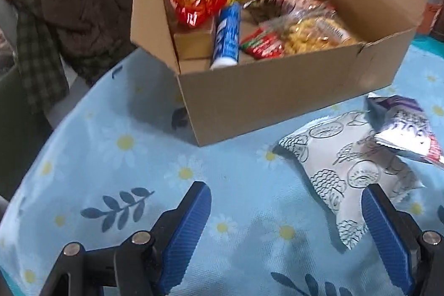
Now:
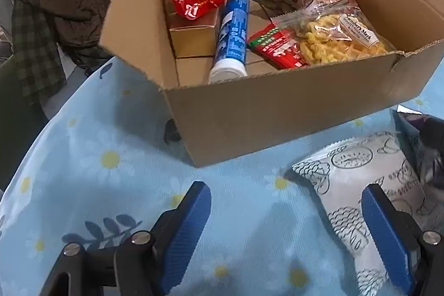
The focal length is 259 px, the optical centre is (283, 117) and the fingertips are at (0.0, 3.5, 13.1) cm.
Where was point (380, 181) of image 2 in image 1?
[350, 147]
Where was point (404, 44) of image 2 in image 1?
[371, 38]
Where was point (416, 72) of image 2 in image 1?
[383, 61]
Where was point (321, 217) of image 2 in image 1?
[305, 181]
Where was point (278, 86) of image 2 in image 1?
[266, 73]
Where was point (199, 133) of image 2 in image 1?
[203, 114]
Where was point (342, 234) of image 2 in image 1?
[323, 193]
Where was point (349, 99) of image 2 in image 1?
[324, 84]
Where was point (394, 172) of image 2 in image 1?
[362, 139]
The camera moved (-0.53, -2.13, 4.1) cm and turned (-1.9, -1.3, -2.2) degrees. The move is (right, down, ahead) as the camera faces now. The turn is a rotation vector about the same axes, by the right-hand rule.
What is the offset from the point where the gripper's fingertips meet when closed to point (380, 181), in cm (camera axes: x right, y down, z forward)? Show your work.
Same point in image 1: (350, 147)
Lens distortion: too large to triangulate
Depth by eye ≈ 14.6 cm
Right of the camera ≈ 5.9 cm
Down from the camera ≈ 3.9 cm
Offset = (right, down, depth) - fingertips = (5.9, 3.9, 14.6) - (0.0, 3.5, 13.1) = (5.9, 0.4, 1.5) cm
Between the fingers? no
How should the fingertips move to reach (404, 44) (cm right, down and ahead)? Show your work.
Same point in image 1: (371, 38)
Lens distortion: too large to triangulate
Depth by eye ≈ 24.9 cm
Right of the camera ≈ 13.0 cm
Down from the camera ≈ -7.8 cm
Offset = (right, down, depth) - fingertips = (13.0, -7.8, 24.9) - (0.0, 3.5, 13.1) = (13.0, -11.3, 11.8) cm
Between the fingers? no
